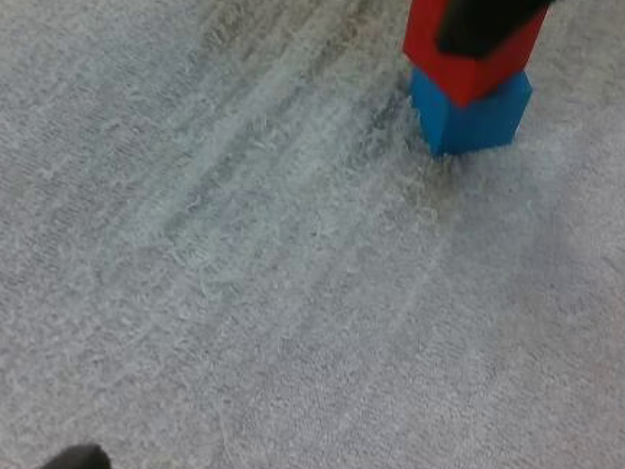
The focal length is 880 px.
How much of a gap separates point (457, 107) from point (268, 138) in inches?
3.43

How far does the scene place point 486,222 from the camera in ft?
1.244

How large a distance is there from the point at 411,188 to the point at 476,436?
11.2 cm

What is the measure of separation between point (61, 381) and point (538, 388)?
18.1 centimetres

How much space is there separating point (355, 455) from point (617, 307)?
126 mm

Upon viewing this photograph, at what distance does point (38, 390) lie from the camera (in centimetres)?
33.5

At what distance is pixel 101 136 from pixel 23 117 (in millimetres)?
36

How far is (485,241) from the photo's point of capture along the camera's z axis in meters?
0.374

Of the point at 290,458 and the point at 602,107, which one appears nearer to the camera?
the point at 290,458

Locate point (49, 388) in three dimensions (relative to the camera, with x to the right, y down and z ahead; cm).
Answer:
(-9.7, 5.7, 33.5)

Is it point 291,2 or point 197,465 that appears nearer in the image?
point 197,465

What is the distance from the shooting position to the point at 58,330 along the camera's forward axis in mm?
347

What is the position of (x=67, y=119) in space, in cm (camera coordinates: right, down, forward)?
(-10.9, -5.1, 39.9)

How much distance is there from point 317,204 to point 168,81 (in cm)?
9.6

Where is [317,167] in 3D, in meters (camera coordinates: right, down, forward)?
(0.002, -0.030, 0.391)

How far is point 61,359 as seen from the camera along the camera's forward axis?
34.1 cm

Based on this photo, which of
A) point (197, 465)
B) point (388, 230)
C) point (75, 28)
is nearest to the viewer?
point (197, 465)

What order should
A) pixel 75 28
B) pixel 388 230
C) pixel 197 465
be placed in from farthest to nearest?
pixel 75 28 > pixel 388 230 > pixel 197 465

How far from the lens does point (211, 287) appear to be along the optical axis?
35.9 cm

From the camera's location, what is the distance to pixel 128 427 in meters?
0.328

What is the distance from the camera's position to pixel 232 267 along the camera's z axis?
1.194 feet

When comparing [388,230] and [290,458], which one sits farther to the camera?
[388,230]

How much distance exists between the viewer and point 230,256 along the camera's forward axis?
36.6 centimetres
